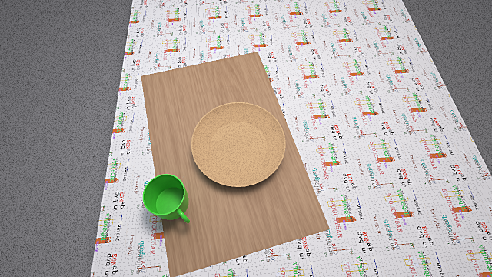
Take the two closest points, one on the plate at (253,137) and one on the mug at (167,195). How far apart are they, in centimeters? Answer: 5.9
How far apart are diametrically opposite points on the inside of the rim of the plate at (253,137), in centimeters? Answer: 25.6
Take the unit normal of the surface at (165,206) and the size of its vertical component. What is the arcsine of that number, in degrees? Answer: 90
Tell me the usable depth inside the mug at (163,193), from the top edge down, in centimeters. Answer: 8.3
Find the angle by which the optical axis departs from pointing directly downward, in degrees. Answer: 27
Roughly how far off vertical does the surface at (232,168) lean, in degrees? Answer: 89
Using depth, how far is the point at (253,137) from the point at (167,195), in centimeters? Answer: 29.0
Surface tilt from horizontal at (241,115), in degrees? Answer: 31
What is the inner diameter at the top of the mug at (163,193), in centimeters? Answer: 9.4
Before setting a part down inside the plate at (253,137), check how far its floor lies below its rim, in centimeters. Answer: 3.2
